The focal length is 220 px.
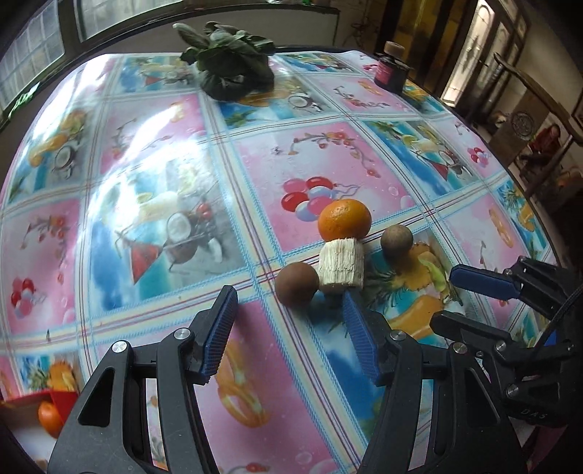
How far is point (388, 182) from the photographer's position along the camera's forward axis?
7.26 inches

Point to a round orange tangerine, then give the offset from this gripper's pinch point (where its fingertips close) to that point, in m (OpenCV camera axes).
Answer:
[344,219], offset (0.032, -0.046, -0.004)

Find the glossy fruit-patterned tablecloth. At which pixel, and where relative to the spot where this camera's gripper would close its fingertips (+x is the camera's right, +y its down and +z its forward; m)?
(153, 182), offset (-0.118, -0.084, 0.035)

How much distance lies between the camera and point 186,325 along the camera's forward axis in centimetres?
11.7

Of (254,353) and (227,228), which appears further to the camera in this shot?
(227,228)

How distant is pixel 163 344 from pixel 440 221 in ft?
0.72

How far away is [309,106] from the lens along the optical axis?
237mm

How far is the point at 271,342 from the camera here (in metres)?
0.12

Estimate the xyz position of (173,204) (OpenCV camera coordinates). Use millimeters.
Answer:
(-89, -26, 156)

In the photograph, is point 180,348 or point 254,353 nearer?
point 180,348

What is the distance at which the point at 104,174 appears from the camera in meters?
0.17

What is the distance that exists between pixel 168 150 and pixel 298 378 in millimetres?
219

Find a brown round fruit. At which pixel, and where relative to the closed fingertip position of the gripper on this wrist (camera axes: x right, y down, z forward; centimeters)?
[297, 287], offset (0.5, -1.0, -1.8)

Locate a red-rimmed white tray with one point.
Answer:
(54, 395)

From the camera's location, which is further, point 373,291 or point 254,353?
point 373,291

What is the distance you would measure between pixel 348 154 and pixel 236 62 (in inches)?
7.57

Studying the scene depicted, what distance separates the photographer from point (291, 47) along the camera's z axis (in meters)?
0.38

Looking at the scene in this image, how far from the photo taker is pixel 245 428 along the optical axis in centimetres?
9.1

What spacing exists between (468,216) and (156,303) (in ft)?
0.93

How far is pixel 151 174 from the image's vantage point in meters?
0.17

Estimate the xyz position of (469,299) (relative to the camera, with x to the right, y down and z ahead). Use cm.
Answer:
(15.0, 5.1, 13.6)
